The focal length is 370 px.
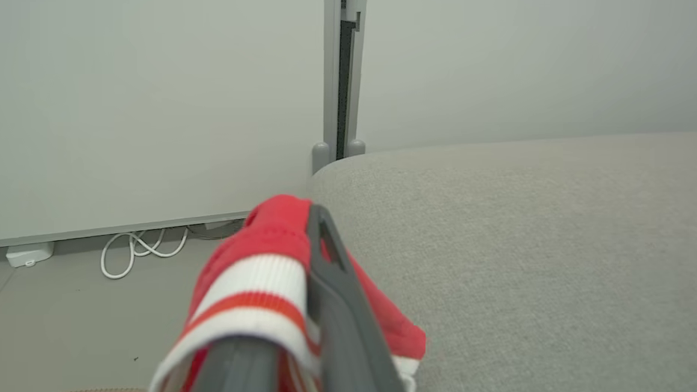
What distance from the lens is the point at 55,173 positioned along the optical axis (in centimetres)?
67.2

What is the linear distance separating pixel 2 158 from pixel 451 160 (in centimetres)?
82.3

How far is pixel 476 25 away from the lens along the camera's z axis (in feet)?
2.40

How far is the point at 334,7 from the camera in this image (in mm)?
651

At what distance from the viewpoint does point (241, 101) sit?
696 mm

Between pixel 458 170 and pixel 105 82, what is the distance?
0.61 meters

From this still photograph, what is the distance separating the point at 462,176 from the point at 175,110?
1.756ft

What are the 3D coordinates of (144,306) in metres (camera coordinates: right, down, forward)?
(-0.415, 0.226, 0.697)

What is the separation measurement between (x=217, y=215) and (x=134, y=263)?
21.8 cm

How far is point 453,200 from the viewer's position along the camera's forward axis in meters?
0.41

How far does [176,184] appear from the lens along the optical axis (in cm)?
75.6

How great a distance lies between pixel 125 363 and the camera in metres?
0.59

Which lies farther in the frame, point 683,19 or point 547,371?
point 683,19

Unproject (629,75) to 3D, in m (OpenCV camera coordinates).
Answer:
(0.638, -0.276, 0.887)

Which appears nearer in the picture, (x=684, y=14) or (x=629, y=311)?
(x=629, y=311)

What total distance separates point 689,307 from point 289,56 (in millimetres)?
633

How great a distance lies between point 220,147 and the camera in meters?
0.74

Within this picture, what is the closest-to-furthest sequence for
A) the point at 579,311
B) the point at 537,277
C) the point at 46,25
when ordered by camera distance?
1. the point at 579,311
2. the point at 537,277
3. the point at 46,25

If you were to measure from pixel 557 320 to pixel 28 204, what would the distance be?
0.93 metres

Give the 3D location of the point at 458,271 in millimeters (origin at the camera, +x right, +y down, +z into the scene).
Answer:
(93, 64, 325)

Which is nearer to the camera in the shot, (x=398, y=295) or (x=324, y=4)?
(x=398, y=295)

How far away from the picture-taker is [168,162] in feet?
2.38

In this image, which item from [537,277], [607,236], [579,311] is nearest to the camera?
[579,311]
